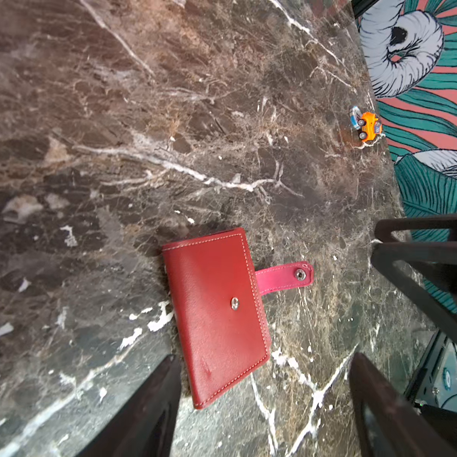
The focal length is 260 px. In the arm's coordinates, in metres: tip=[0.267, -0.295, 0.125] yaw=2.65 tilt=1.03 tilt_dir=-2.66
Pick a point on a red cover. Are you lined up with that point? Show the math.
Red cover: at (210, 269)
Going straight down, the gripper lands at: (151, 344)
Error right in the image: about 0.029 m
Error up in the image: about 0.047 m
Image right, in the arm's axes = (cos(yaw), sin(yaw)) = (cos(2.65), sin(2.65)) = (-0.882, 0.472)
Image up, in the arm's axes = (-sin(yaw), cos(yaw)) = (-0.472, -0.882)
Move = error right * image right + error up * image up = 0.029 * (-0.882, 0.472) + 0.047 * (-0.472, -0.882) = (-0.048, -0.028) m
Target = tip + move = (0.267, -0.295) + (-0.048, -0.028) = (0.219, -0.323) m
Length of the move = sqrt((-0.048)^2 + (-0.028)^2) = 0.056 m
Lined up (within 0.02 m)? 0.056 >= 0.02, so no
